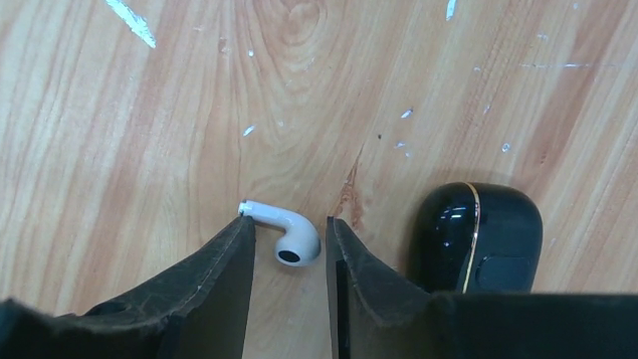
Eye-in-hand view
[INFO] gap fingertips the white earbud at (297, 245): 0.8 centimeters.
